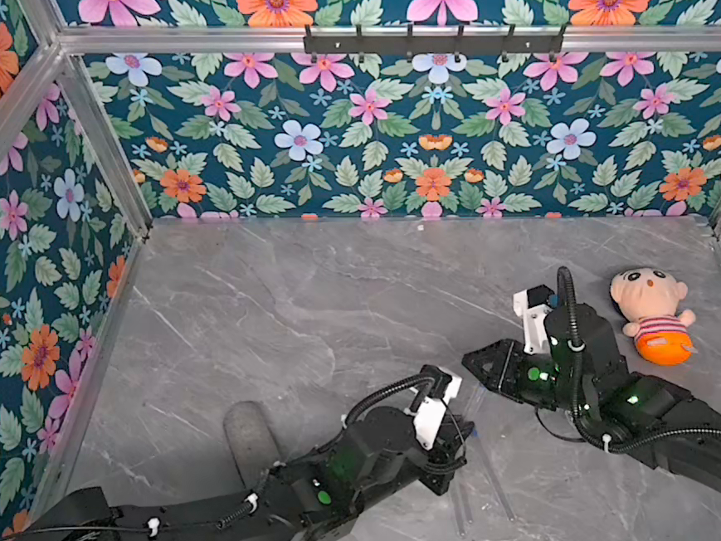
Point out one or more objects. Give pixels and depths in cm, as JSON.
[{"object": "grey oval stone", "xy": [250, 436], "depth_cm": 91.0}, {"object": "plush doll orange pants", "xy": [660, 347], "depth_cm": 97.5}, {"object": "metal hook rail", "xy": [314, 46], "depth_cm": 93.7}]
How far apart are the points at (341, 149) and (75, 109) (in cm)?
45.6
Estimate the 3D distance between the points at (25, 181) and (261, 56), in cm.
40.9
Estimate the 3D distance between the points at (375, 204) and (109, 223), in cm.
51.6
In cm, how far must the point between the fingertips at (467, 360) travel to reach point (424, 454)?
16.2
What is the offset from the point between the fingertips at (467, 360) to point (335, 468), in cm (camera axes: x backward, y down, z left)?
18.1, 8.8, 15.8
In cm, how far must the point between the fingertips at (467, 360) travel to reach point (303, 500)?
30.7
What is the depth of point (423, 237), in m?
1.204
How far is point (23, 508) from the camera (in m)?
0.900
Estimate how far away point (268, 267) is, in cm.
116.1
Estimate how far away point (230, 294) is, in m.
1.121
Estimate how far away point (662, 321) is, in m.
1.001
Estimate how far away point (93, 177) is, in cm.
111.5
